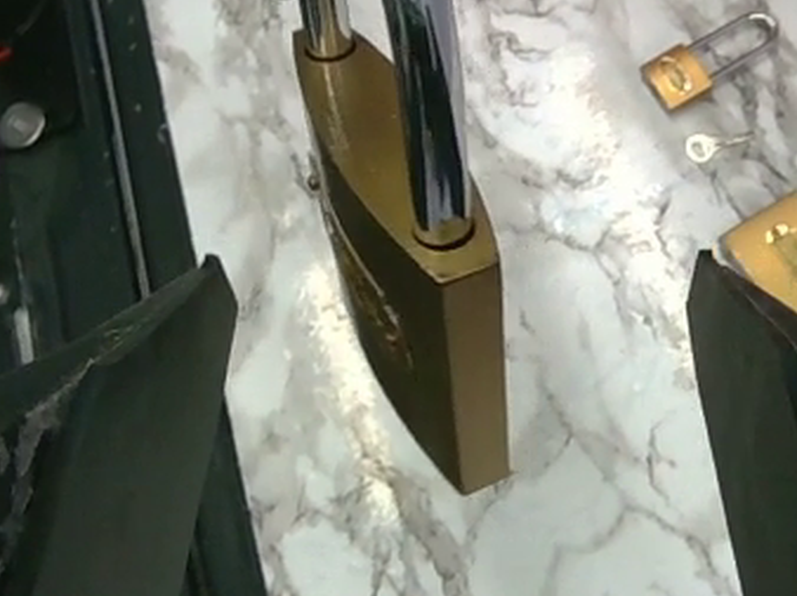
### Measure the sideways offset of the key at pixel (703, 147) from the jaws. Roughly is fine. Answer in a sentence.
Measured sideways from the fingers, the position of the key at pixel (703, 147) is 4 in right.

### Measure the sideways offset of the small brass padlock at pixel (675, 76) from the jaws. Roughly is fine. Answer in a sentence.
Measured sideways from the fingers, the position of the small brass padlock at pixel (675, 76) is 4 in right.

### How far is the small brass padlock at pixel (675, 76) beyond where the jaws currently end, along the gripper axis? Roughly is fine. Answer in a sentence.
Ignoring sideways offset, the small brass padlock at pixel (675, 76) is ahead of the fingertips along the tool axis by 10 in.

